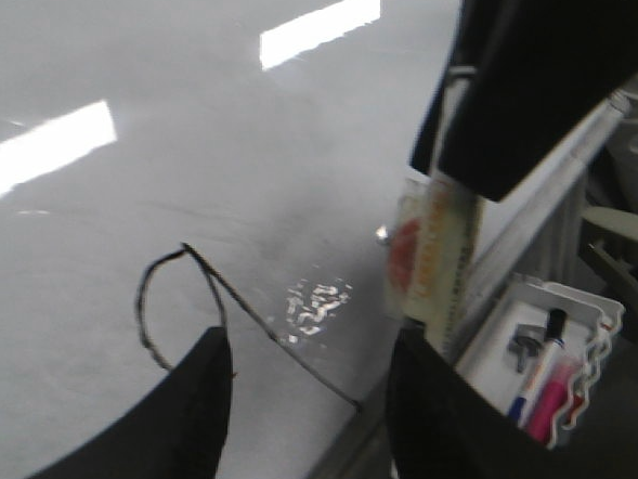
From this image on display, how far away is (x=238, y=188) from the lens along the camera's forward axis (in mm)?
263

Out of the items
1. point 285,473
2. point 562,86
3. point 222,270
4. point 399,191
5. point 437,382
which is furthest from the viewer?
point 399,191

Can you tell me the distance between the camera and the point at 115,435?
0.073m

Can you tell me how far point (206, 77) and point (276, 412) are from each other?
174 millimetres

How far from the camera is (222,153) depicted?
0.877 feet

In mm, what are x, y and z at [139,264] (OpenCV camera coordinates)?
(-75, 10, 222)

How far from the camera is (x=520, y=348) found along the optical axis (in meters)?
0.490

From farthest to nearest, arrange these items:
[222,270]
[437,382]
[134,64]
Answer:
[134,64] → [222,270] → [437,382]

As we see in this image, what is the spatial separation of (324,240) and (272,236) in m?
0.030

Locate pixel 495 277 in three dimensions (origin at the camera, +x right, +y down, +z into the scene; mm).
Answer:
(105, 23, 324)

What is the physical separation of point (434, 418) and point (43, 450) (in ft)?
0.495

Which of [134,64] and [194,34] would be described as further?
[194,34]

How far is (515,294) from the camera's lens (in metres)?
0.539

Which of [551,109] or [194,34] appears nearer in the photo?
[551,109]

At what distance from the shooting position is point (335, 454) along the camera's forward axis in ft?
0.755

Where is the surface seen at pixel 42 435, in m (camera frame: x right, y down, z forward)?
(-0.092, 0.065, 0.182)

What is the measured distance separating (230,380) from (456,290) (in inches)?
2.99

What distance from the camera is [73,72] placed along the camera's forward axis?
244 mm

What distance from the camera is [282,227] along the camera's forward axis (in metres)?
0.267

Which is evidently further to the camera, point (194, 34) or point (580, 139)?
point (580, 139)

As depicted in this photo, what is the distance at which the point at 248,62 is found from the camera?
304 mm

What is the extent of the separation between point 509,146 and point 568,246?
588 millimetres

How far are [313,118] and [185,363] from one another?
23.8 cm
